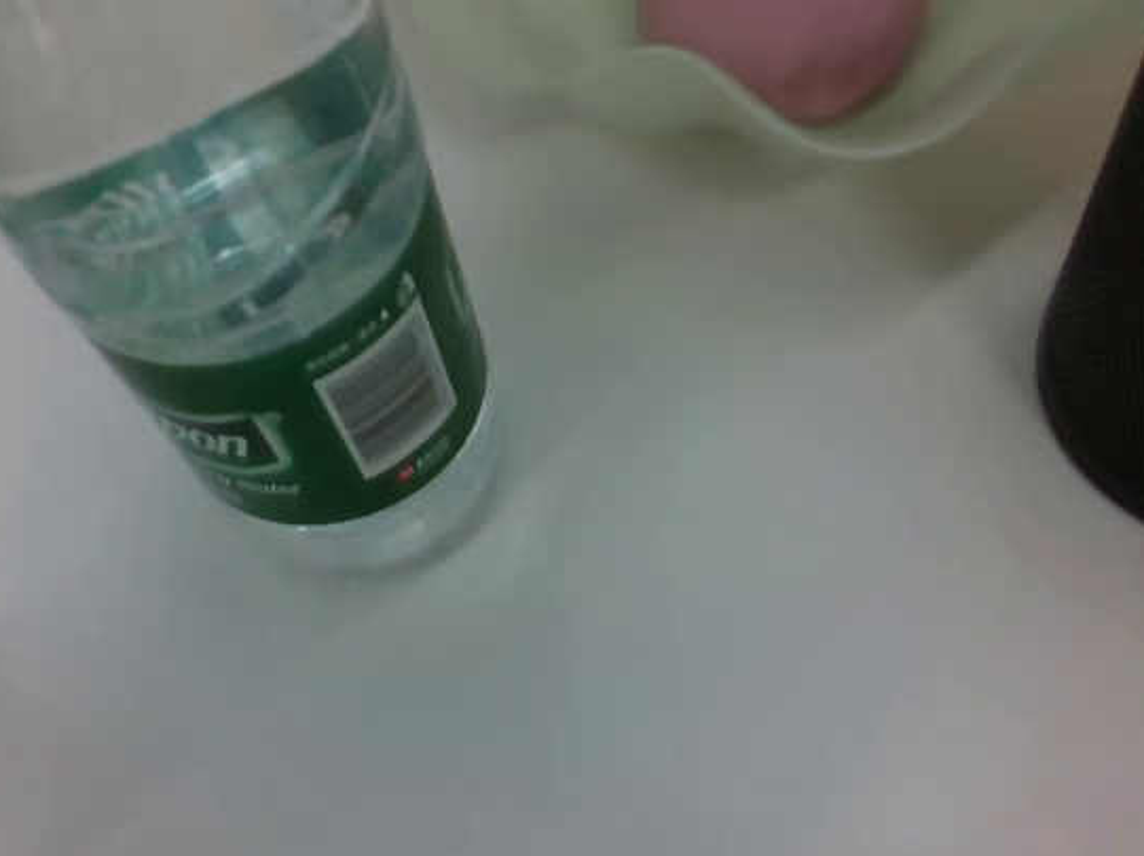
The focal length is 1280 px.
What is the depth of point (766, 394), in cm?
26.1
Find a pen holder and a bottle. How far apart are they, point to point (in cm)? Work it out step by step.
Pen holder: pixel (1121, 318), depth ≈ 20.8 cm
Bottle: pixel (297, 318), depth ≈ 17.9 cm
Gap across the image ≈ 12.8 cm
Depth gap = 20.8 - 17.9 = 2.9 cm
Total distance = √(gap across the image² + depth gap²) = √(12.8² + 2.9²) = 13.1 cm
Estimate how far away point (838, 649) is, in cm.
23.4
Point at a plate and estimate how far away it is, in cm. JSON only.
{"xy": [709, 108], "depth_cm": 25.7}
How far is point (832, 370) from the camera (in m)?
0.261
